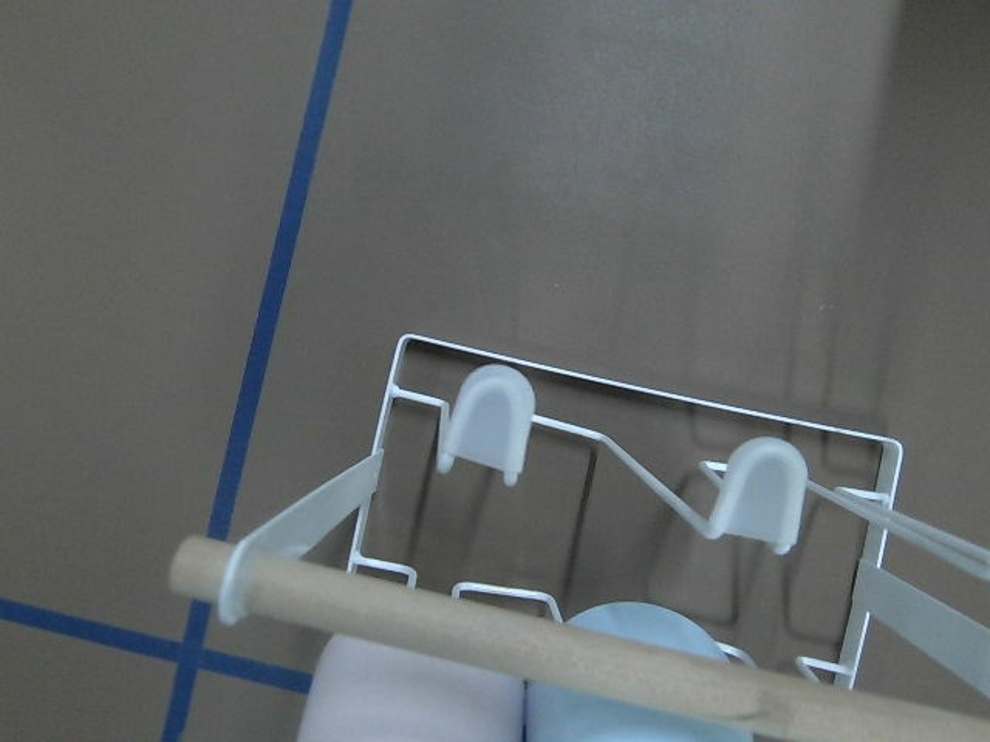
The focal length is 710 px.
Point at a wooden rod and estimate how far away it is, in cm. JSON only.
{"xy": [314, 595], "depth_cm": 16.3}
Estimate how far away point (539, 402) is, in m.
0.331
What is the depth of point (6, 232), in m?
0.341
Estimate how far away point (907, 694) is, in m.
0.325
